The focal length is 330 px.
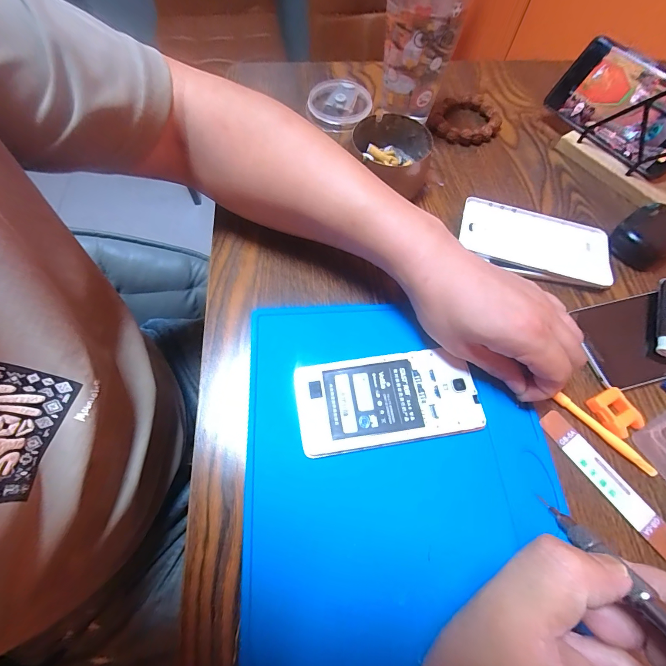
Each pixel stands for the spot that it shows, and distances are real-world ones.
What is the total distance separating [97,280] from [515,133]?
498mm

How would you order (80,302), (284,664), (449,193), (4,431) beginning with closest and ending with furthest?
1. (284,664)
2. (4,431)
3. (80,302)
4. (449,193)

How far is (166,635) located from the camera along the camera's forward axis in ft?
1.216

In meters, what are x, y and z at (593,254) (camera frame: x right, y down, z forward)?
(0.264, -0.079, 0.340)

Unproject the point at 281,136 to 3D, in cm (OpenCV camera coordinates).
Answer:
(-3.9, -14.8, 25.2)

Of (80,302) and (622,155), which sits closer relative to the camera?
(80,302)

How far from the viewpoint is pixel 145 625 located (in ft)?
1.214

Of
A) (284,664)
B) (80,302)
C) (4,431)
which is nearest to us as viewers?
(284,664)

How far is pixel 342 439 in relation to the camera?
0.826 ft

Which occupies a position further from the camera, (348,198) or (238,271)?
(238,271)

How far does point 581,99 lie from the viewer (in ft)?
1.311

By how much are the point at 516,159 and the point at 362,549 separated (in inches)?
17.72

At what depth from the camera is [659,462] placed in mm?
258

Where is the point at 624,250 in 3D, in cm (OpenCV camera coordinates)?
(29.9, -8.4, 34.3)

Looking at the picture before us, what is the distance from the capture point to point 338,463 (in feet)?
0.819

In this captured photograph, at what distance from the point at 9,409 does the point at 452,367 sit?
1.076ft

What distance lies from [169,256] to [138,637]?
0.498 meters

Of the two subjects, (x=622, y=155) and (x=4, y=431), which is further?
(x=622, y=155)

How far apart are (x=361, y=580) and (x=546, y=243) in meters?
0.347

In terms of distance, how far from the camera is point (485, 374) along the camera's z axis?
0.890 ft

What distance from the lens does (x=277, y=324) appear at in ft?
0.977

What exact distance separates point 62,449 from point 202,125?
27.1cm

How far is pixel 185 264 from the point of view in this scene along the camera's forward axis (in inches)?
22.08
